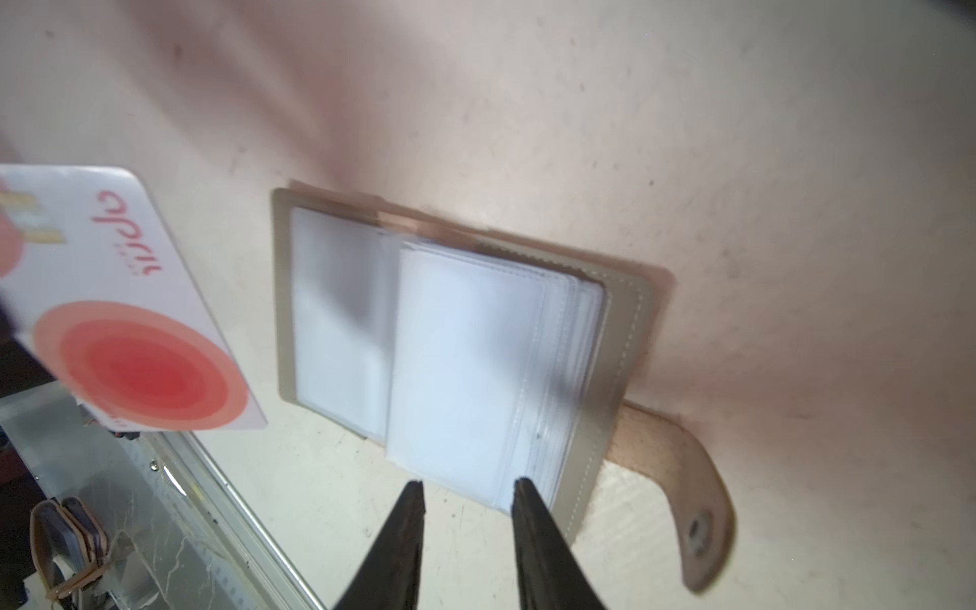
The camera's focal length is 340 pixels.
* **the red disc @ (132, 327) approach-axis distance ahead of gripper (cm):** 2.3
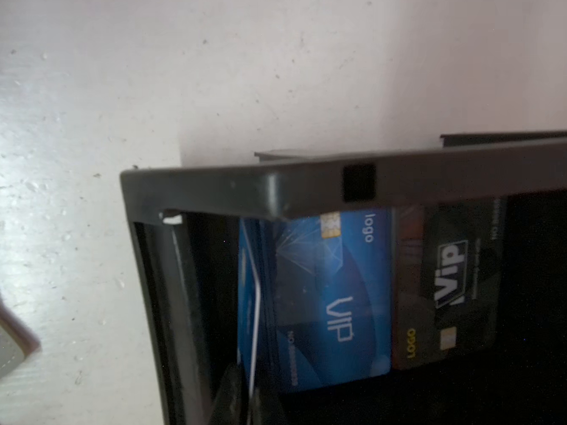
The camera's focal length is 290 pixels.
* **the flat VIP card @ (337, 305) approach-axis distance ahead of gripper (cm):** 3.5
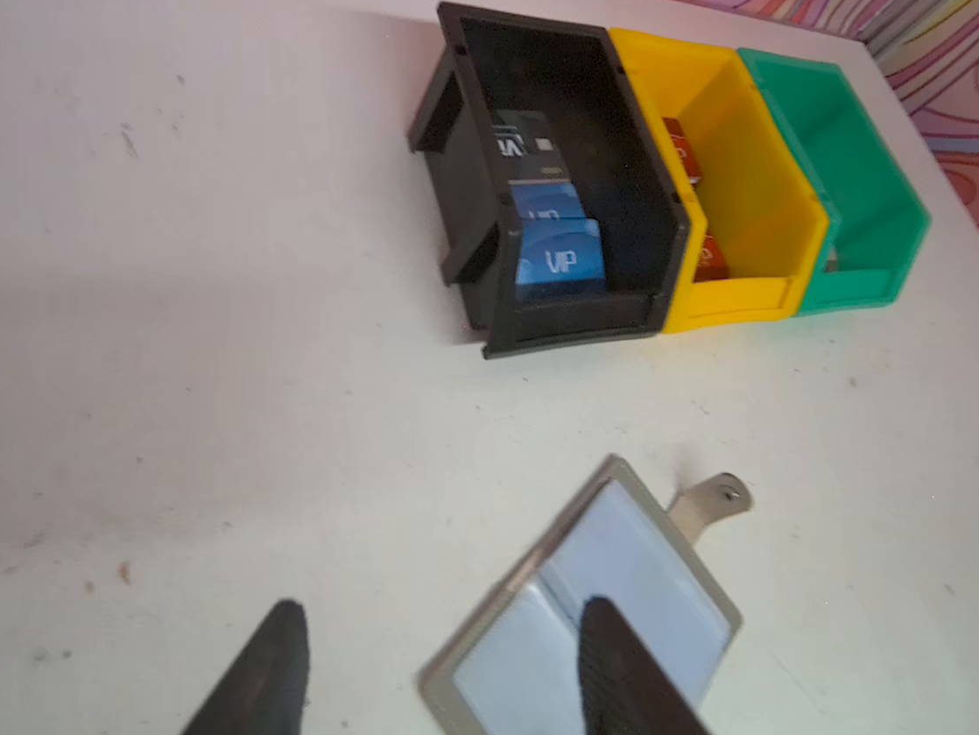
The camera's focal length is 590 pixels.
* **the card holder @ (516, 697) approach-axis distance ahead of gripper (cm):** 9.9
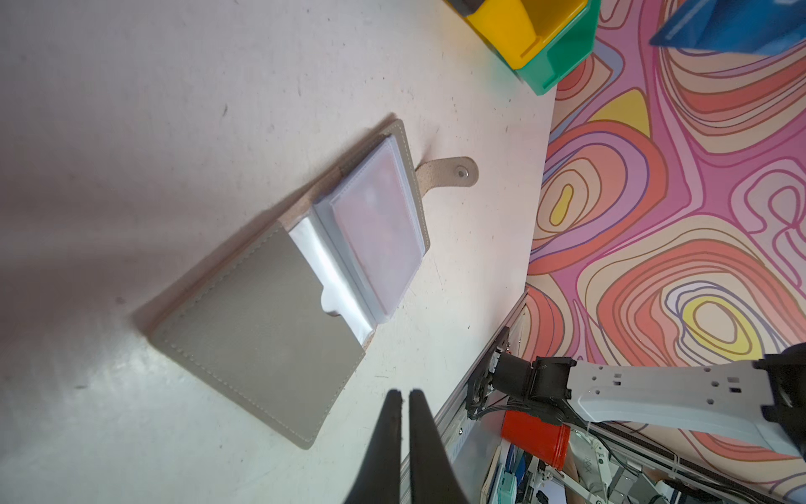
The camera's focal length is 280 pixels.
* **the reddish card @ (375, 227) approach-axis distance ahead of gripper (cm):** 9.1
